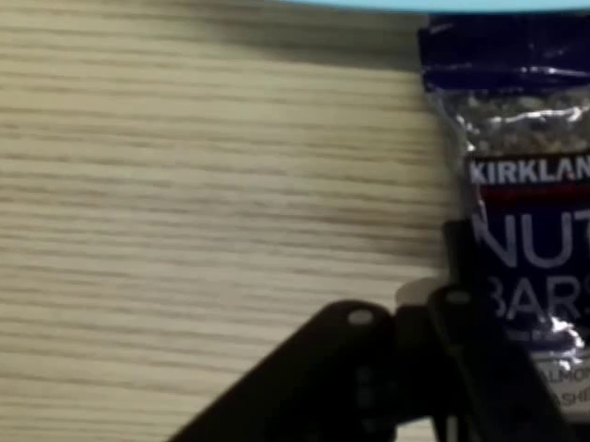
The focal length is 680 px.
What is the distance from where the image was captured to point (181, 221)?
0.609 feet

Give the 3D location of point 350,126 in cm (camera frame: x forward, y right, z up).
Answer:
(17.1, 1.4, 2.4)

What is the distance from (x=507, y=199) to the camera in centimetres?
13.7

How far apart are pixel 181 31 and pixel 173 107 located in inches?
0.75

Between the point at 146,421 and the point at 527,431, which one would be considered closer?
the point at 527,431

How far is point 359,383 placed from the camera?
112 mm

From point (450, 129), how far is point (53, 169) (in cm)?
10.4

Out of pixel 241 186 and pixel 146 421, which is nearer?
pixel 241 186

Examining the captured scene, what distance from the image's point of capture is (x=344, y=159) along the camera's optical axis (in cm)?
17.4

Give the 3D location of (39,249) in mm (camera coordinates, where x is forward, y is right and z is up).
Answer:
(194, -66, -7)

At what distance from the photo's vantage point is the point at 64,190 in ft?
0.614

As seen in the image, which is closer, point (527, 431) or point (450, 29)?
point (527, 431)

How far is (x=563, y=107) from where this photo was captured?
5.24 inches

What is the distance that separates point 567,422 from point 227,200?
11.4cm

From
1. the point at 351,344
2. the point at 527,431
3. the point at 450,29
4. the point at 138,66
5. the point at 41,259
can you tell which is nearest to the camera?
the point at 527,431

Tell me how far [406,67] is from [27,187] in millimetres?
102

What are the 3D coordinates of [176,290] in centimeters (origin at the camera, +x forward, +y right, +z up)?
(19.3, -3.1, -1.9)

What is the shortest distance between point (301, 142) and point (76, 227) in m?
0.064

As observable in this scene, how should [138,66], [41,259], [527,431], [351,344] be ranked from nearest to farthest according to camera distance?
[527,431], [351,344], [138,66], [41,259]

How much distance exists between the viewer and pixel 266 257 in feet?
0.610

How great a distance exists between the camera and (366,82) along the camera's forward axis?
16.7cm

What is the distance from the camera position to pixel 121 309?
19.6 cm
